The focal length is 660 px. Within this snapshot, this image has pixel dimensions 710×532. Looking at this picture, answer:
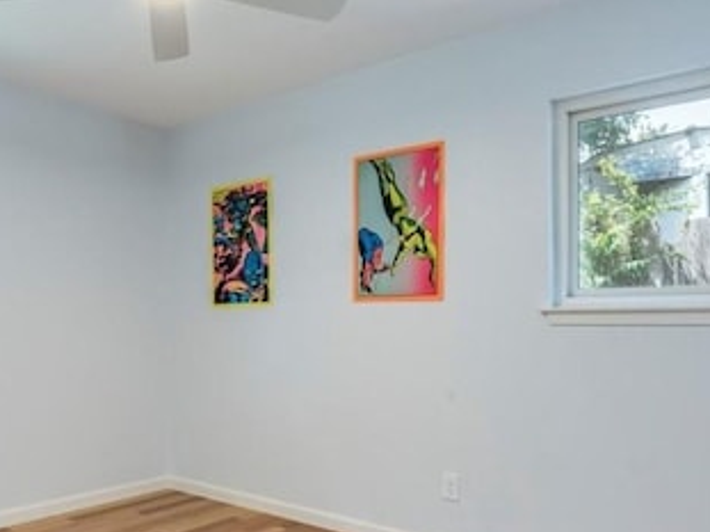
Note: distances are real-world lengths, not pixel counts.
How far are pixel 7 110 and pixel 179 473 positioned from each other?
2.49 metres

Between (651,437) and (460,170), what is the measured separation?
1412 millimetres

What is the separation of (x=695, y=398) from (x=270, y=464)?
2.20m

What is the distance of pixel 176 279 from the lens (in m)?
4.36

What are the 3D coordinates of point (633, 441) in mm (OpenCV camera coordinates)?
(1087, 714, 2802)

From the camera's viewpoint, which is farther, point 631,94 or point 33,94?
point 33,94

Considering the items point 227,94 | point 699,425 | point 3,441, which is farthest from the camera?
point 227,94

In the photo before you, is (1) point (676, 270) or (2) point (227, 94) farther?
(2) point (227, 94)

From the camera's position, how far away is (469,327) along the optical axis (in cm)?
321

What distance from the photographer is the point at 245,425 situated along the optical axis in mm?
3964

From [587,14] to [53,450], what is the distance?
3438 millimetres

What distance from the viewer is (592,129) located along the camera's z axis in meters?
3.15

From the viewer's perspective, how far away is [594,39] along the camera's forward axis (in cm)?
304

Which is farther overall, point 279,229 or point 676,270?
point 279,229

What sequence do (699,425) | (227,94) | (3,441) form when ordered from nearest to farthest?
(699,425) → (3,441) → (227,94)

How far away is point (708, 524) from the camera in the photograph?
2633mm

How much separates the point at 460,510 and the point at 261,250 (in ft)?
5.98

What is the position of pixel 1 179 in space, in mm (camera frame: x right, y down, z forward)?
(-1953, -483, 3467)

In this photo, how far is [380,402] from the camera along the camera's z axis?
135 inches

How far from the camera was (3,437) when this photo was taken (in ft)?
10.9

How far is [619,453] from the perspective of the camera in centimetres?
282

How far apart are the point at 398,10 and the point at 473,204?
91cm

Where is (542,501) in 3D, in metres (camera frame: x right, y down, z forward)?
(0.80, 1.03, 2.96)
